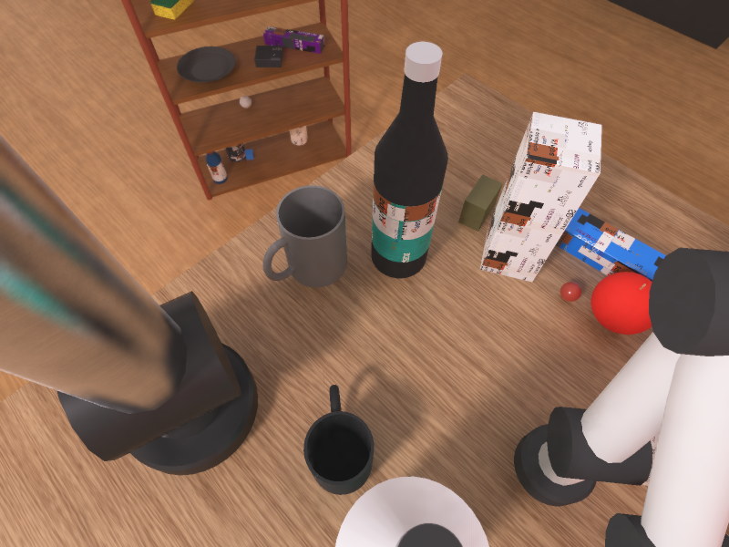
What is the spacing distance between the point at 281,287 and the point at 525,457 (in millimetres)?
349

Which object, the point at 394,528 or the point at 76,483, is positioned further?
the point at 76,483

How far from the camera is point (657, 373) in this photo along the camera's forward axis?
291 mm

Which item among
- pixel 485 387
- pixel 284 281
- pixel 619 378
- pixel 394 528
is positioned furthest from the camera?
pixel 284 281

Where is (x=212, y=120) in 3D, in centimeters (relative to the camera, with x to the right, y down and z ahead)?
(-54.9, -55.2, 169.5)

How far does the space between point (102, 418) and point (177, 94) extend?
4.314 feet

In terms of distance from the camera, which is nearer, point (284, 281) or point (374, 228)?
point (374, 228)

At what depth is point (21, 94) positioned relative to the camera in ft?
6.929

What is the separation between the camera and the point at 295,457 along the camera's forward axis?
507 millimetres

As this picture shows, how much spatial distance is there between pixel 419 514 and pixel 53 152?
2.227 meters

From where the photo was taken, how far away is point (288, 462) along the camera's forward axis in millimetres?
504

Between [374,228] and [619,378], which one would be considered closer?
[619,378]

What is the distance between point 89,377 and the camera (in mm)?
276

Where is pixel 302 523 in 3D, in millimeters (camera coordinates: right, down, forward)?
(-63, 253, 474)

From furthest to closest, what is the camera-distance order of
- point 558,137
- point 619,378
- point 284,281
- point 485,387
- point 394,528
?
1. point 284,281
2. point 485,387
3. point 558,137
4. point 619,378
5. point 394,528

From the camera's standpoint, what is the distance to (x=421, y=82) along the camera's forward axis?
0.393m

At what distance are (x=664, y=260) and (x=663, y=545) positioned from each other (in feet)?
0.613

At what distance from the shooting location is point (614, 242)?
24.03 inches

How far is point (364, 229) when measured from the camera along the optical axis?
664mm

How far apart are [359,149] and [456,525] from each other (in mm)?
604

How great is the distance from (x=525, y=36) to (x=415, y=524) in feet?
8.643

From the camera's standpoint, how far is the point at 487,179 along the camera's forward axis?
0.650 metres

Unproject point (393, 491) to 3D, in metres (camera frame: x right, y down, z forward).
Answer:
(0.016, 0.122, 0.263)
